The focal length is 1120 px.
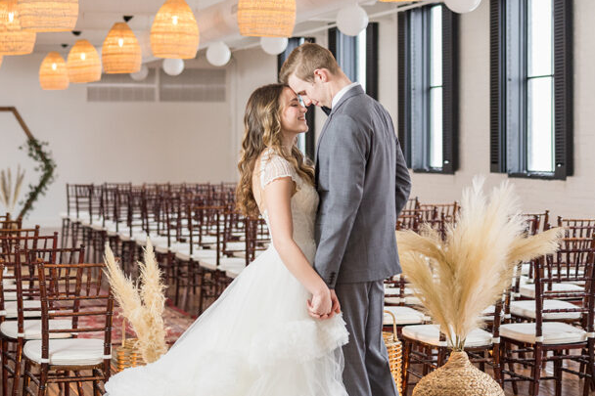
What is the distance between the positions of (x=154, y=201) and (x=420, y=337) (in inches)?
301

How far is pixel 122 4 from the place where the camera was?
1488 cm

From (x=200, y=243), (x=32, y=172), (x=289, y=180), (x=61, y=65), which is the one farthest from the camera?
(x=32, y=172)

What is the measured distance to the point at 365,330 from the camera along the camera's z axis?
414 centimetres

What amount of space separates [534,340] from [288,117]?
7.09ft

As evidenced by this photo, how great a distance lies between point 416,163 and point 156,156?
920cm

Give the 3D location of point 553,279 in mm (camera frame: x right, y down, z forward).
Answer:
(1633, 518, 7123)

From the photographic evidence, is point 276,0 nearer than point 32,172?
Yes

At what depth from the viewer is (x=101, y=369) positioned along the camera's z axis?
515 centimetres

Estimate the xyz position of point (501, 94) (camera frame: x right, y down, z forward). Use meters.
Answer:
(2.18, -1.11, 12.02)

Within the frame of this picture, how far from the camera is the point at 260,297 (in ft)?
13.4

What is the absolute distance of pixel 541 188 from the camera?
1127 cm

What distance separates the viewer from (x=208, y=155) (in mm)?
22537

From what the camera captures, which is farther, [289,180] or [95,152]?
[95,152]

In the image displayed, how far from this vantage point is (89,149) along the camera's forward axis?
72.0 feet

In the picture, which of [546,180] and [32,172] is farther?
[32,172]

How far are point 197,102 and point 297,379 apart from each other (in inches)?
737

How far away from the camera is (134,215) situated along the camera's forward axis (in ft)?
48.7

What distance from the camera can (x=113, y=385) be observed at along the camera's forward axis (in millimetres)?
4146

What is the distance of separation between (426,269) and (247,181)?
1.22 metres

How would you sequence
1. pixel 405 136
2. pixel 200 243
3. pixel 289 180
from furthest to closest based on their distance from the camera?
pixel 405 136 > pixel 200 243 > pixel 289 180

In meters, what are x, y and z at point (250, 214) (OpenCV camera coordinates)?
(-0.18, 0.06, 4.26)

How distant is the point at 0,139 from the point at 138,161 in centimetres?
267
